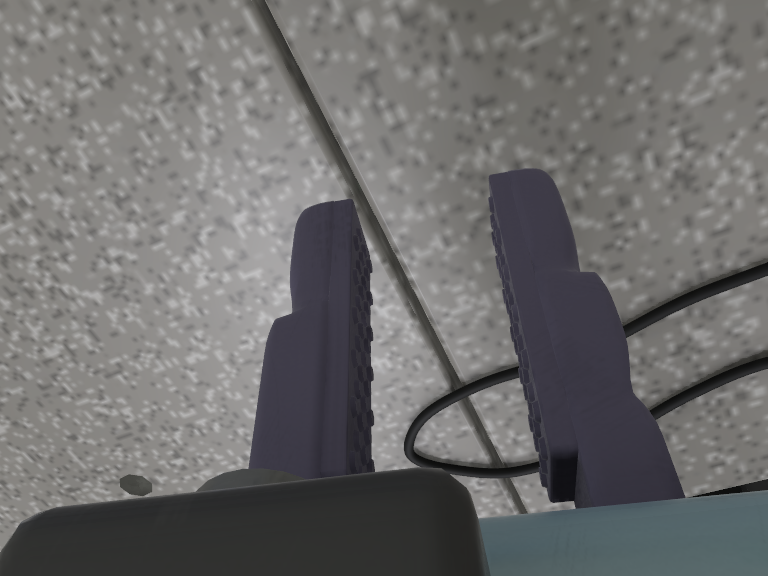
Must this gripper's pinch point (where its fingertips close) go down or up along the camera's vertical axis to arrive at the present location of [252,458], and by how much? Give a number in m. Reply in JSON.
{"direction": "down", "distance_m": 0.034}

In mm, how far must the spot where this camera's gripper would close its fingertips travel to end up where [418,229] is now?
79

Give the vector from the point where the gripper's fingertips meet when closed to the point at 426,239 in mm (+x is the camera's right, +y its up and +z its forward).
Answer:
(17, 4, 79)

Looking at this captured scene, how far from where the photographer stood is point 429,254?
20.0 centimetres

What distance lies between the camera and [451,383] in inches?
8.97

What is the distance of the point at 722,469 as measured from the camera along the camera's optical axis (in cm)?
24.0

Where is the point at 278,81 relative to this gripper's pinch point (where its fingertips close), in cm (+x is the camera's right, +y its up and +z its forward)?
(-2.7, 4.8, 5.6)

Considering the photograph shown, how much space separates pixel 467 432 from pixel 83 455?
164 millimetres

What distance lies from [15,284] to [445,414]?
6.48 inches

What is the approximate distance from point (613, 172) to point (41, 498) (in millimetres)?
278

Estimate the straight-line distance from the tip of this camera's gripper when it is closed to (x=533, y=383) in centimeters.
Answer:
5.0

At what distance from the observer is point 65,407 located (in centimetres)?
24.7

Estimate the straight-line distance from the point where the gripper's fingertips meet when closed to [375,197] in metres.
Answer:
0.07

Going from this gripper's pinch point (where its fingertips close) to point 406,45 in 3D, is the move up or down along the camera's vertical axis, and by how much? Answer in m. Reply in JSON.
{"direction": "up", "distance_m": 0.055}

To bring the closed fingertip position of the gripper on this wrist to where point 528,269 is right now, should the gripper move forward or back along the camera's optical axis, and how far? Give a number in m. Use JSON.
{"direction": "back", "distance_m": 0.026}

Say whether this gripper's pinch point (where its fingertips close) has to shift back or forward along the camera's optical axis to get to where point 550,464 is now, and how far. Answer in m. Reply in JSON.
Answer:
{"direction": "back", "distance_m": 0.043}

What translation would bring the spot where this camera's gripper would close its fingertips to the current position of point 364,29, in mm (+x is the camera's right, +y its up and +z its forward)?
(-2, 59, 47)

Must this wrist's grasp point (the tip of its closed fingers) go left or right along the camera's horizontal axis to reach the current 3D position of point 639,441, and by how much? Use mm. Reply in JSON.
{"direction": "right", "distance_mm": 33}

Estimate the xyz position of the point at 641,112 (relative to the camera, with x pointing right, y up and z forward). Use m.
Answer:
(0.073, 0.050, 0.172)

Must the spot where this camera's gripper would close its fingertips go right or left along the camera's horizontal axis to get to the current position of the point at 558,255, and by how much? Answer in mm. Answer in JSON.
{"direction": "right", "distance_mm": 31}
